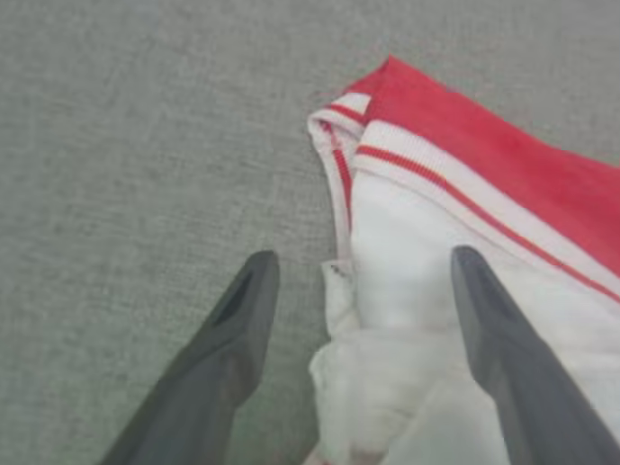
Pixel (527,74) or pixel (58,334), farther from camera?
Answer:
pixel (527,74)
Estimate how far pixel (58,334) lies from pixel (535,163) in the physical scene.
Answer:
approx. 16.2 centimeters
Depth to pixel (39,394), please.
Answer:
approx. 12.3 centimeters
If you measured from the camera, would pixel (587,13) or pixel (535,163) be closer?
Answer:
pixel (535,163)
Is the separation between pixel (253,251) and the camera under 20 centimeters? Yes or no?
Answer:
yes
